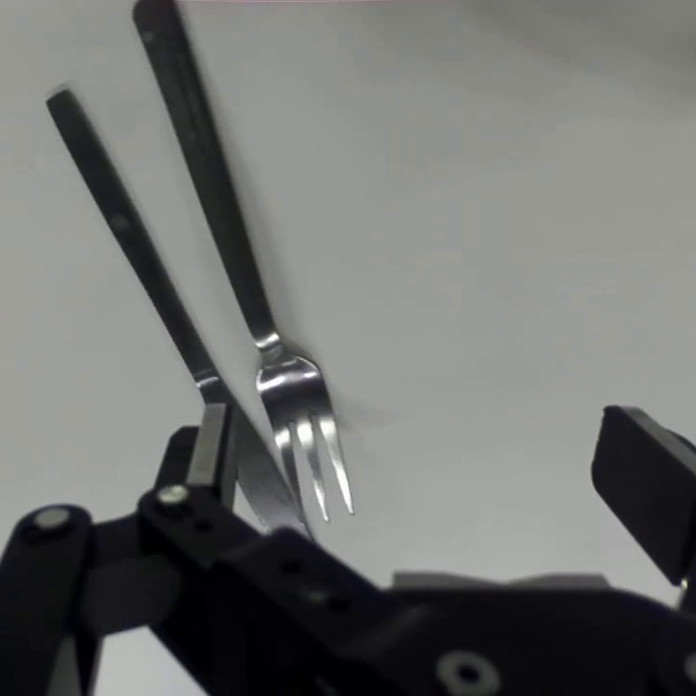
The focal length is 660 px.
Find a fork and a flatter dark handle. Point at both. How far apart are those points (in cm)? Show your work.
Fork: at (298, 407), depth ≈ 25.1 cm
Flatter dark handle: at (87, 153), depth ≈ 23.7 cm
Gap across the image ≈ 12.0 cm
Depth gap = 25.1 − 23.7 = 1.4 cm
Distance = √(gap across the image² + depth gap²) = √(12.0² + 1.4²) = 12.1 cm
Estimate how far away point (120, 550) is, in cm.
11.0
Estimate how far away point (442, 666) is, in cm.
7.1
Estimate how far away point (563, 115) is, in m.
0.21
